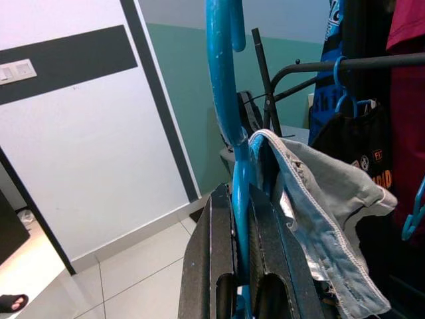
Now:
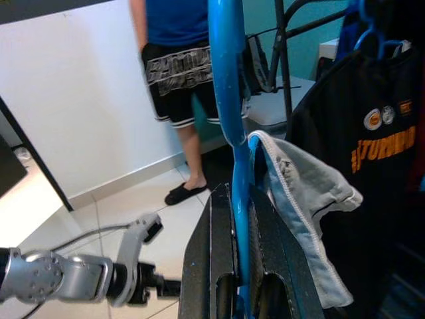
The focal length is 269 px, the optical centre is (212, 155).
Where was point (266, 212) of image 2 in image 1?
on the gripper
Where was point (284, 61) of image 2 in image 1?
[275, 120]
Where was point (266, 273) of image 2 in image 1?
on the gripper
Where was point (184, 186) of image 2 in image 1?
hidden
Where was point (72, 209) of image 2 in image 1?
[74, 272]
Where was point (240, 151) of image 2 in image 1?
on the gripper
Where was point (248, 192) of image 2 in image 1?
on the gripper
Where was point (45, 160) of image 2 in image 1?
[50, 222]
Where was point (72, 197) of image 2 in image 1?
[74, 259]
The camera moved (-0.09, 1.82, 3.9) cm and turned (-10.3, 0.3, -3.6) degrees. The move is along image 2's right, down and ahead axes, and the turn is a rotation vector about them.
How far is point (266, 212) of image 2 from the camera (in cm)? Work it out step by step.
Match in image 1: it moves with the camera, so can't triangulate
Depth by eye ≈ 8.1 cm
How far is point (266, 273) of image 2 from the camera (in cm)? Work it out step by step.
Match in image 1: it moves with the camera, so can't triangulate
Depth by eye ≈ 6.5 cm
